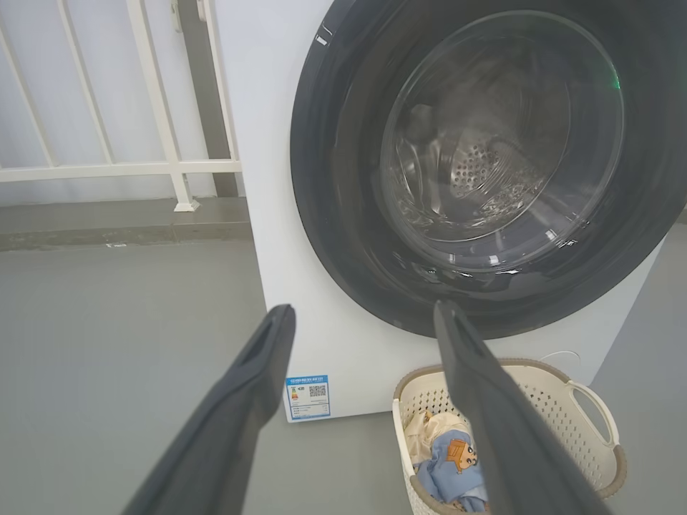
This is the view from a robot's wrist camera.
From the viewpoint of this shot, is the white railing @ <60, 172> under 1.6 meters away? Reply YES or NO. YES
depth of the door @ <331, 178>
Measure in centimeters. It's roughly 36.5 centimeters from the lens.
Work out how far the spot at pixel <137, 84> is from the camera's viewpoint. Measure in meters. About 1.002 meters from the camera.
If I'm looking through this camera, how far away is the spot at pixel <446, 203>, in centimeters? It's 47.6 centimeters away.
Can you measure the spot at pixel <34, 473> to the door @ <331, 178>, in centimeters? Close to 63.8 centimeters.
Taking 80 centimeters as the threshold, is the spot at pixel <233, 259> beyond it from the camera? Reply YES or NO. YES
